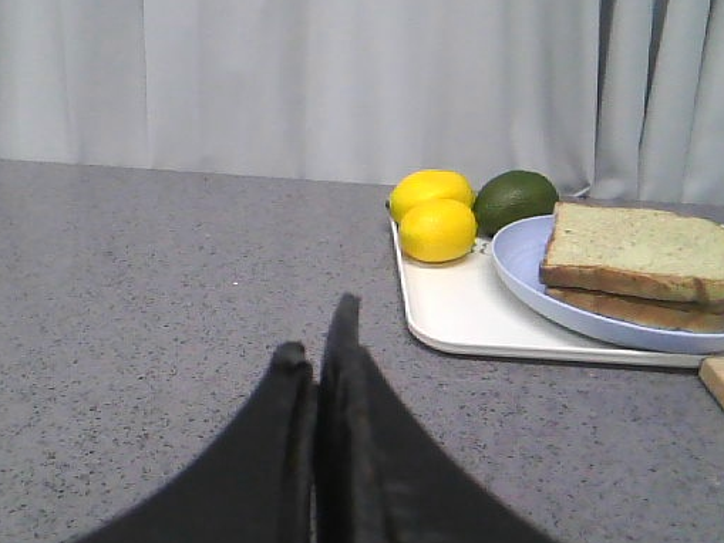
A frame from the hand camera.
Which is closer to the camera if you compare the surface at [404, 23] and the surface at [511, 476]?
(a) the surface at [404, 23] (b) the surface at [511, 476]
b
Which lies at a shorter distance from the camera: the surface at [261, 449] or the surface at [141, 391]?
(a) the surface at [141, 391] (b) the surface at [261, 449]
b
which is nearer, the surface at [134, 498] or the surface at [528, 249]
(a) the surface at [134, 498] (b) the surface at [528, 249]
a
The surface at [632, 538] is how far from the camera?
(a) 31.2 inches (b) 14.4 inches
b
Give an estimate of the distance between the surface at [632, 538] and the surface at [528, 249].
(a) 19.1 inches (b) 12.2 inches
b
How distant is the surface at [404, 23] from the surface at [141, 391]?
(a) 33.2 inches (b) 12.1 inches (c) 20.0 inches
c
Estimate the real-world distance between the surface at [261, 449] and the surface at [511, 476].
(a) 7.4 inches (b) 13.4 inches
b
